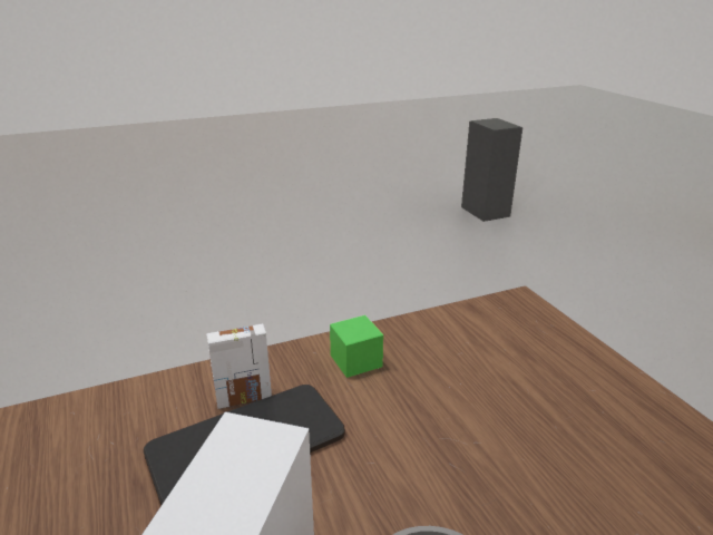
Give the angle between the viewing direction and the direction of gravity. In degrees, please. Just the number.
62

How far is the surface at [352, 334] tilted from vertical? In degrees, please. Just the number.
90

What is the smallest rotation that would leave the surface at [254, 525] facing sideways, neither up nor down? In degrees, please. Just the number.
89

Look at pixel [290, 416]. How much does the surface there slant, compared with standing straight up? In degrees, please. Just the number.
90

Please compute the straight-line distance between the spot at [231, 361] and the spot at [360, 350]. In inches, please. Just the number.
4

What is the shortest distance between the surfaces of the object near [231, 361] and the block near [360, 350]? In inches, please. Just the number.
3

